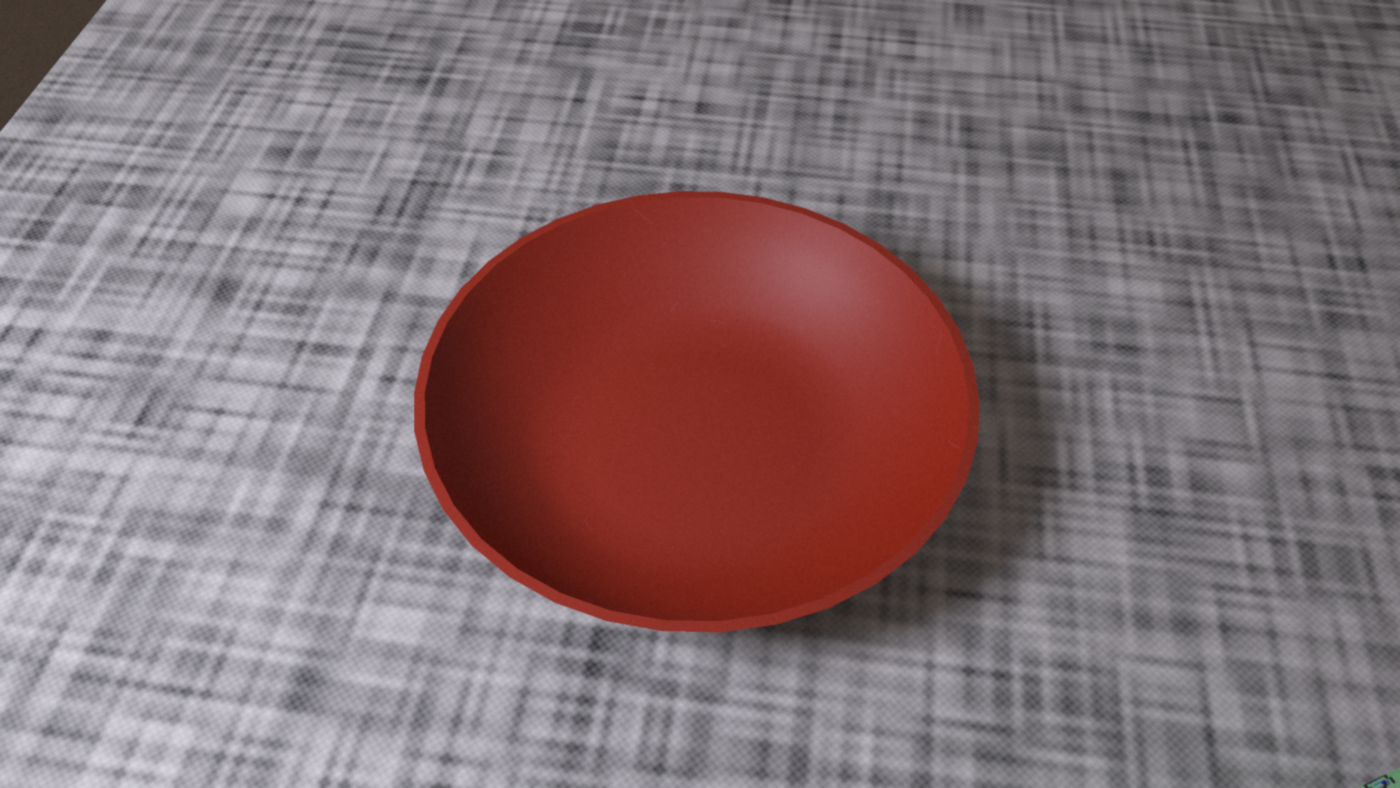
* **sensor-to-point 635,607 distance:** 30 cm
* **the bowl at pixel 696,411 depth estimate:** 36 cm
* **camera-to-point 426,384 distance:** 33 cm
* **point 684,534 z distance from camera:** 33 cm
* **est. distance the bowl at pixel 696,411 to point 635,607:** 8 cm
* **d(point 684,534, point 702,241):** 10 cm
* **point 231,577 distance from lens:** 33 cm
